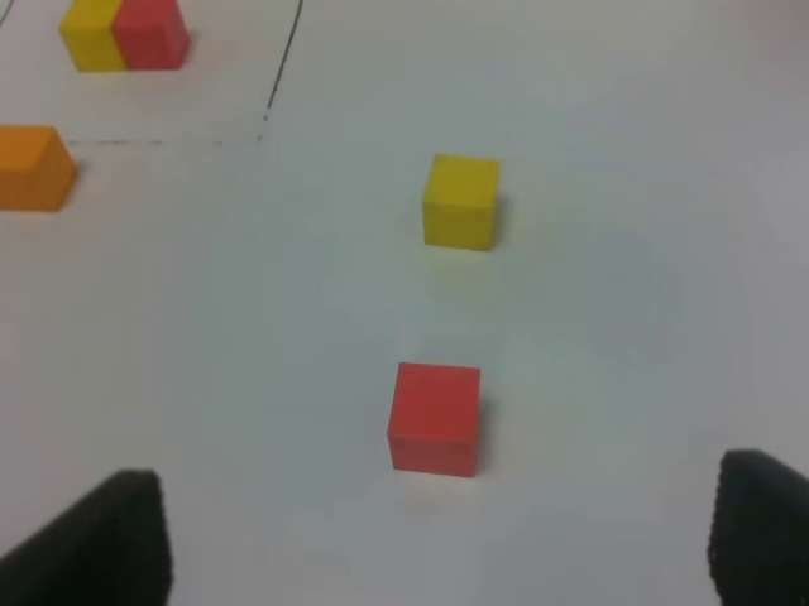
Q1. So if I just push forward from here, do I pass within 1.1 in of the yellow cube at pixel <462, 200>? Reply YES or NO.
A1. NO

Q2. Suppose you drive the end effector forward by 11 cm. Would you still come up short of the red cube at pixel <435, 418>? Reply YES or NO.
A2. YES

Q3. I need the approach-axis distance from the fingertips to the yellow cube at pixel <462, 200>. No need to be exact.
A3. Close to 33 cm.

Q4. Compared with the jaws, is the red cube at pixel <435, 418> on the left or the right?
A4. I'm going with right.

